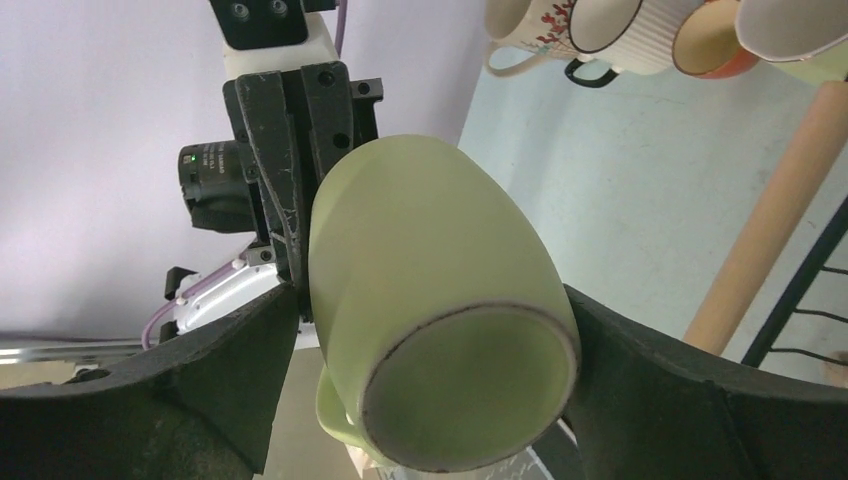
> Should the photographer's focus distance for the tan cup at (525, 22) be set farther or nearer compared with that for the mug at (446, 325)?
farther
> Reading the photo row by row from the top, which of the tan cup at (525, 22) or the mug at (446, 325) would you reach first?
the tan cup
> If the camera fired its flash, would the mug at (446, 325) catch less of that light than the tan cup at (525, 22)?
no
